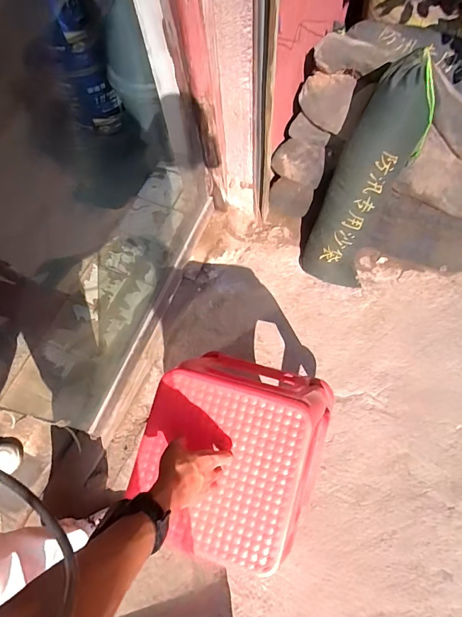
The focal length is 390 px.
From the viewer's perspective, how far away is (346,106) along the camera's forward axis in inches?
44.94

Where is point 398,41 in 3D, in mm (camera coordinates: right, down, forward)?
(489, -778, 1152)

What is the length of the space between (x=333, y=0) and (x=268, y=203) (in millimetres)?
591

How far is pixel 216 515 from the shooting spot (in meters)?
0.61

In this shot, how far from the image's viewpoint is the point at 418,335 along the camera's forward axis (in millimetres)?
1210

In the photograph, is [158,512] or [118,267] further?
[118,267]

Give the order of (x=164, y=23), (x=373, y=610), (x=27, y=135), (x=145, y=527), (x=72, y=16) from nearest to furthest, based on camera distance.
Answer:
(x=145, y=527) < (x=164, y=23) < (x=373, y=610) < (x=72, y=16) < (x=27, y=135)

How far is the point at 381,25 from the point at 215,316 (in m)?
1.01

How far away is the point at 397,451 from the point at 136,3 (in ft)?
4.20

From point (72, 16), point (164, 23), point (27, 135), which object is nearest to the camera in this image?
point (164, 23)

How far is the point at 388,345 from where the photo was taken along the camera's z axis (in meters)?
1.19

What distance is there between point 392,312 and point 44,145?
135.3cm

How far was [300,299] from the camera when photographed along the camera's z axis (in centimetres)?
124.8

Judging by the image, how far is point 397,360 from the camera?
1.18 meters

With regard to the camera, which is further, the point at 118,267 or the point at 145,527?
the point at 118,267

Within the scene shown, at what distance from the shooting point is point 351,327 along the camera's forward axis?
1.22 m

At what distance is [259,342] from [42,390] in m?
0.65

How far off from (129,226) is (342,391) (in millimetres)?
875

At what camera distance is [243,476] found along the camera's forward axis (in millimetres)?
613

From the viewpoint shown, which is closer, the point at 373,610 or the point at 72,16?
the point at 373,610

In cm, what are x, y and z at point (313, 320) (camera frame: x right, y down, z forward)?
(25.7, 3.6, 122.7)

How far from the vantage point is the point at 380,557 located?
995 millimetres

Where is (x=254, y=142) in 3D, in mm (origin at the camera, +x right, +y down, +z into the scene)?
(63, -441, 1053)
